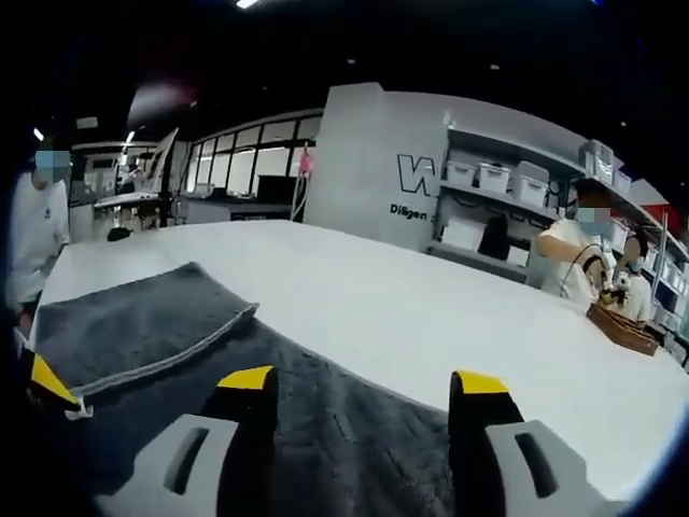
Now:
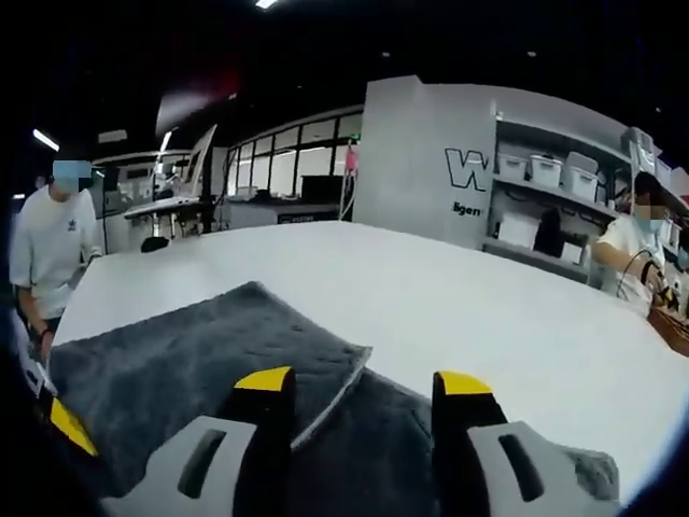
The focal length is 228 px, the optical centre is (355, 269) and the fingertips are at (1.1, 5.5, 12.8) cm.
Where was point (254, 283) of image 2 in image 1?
[194, 264]
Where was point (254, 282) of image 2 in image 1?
[194, 263]
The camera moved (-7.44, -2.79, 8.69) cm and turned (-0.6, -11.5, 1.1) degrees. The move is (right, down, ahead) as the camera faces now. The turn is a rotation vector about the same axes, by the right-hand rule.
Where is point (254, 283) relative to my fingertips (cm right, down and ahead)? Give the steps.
Match in image 1: (194, 264)
Lens distortion: too large to triangulate
Estimated depth ≈ 29.3 cm
Right of the camera ≈ -14.0 cm
Down from the camera ≈ 2.0 cm
From the fingertips = (right, down, depth) - fingertips = (-14.0, 2.0, 29.3) - (1.1, 5.5, 12.8) = (-15.1, -3.5, 16.5) cm
Between the fingers? no
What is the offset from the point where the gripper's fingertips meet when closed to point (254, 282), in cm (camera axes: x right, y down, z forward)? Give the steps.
Match in image 1: (194, 263)
Lens distortion: too large to triangulate
Estimated depth ≈ 29.5 cm
Right of the camera ≈ -14.1 cm
Down from the camera ≈ 1.9 cm
From the fingertips = (right, down, depth) - fingertips = (-14.1, 1.9, 29.5) - (1.1, 5.5, 12.8) = (-15.2, -3.6, 16.7) cm
Between the fingers? no
